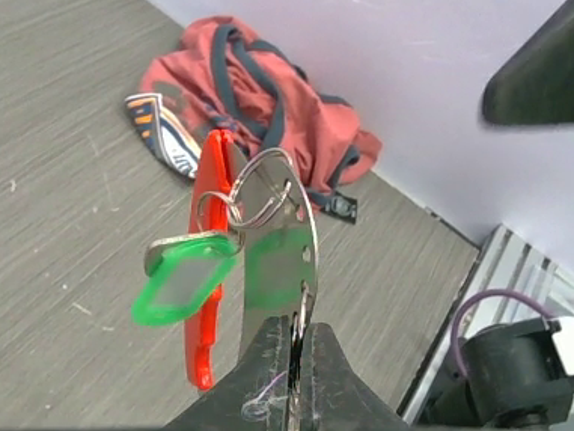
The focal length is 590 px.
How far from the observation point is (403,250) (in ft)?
2.157

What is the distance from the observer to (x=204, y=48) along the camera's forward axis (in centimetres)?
65.1

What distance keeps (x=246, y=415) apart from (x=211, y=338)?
5.51 inches

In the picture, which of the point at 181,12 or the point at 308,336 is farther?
the point at 181,12

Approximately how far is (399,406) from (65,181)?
37.1cm

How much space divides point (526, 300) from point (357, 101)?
319 mm

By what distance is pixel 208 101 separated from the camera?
0.631 metres

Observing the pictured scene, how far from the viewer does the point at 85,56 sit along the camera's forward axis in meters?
0.666

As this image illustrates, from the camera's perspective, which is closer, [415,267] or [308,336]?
[308,336]

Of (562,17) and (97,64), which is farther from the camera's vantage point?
(97,64)

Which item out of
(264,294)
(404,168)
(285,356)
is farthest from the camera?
(404,168)

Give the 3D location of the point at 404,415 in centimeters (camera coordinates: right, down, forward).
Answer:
(10.7, 18.2, 52.2)

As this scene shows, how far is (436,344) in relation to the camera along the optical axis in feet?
1.941

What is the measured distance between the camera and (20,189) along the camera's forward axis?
52.8 cm

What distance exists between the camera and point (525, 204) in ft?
2.368

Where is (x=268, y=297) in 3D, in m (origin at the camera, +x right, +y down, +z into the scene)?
(-0.005, 0.021, 0.149)

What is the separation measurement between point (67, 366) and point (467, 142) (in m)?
0.514

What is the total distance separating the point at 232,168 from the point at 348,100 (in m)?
0.613

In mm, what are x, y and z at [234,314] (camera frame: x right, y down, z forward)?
(-47, 89, 527)

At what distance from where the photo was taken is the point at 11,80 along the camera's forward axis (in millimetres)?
606

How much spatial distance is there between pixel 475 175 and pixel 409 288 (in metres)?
0.198

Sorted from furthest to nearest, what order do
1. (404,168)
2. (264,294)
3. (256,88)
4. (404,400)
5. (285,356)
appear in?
1. (404,168)
2. (256,88)
3. (404,400)
4. (264,294)
5. (285,356)

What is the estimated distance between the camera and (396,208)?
27.52 inches
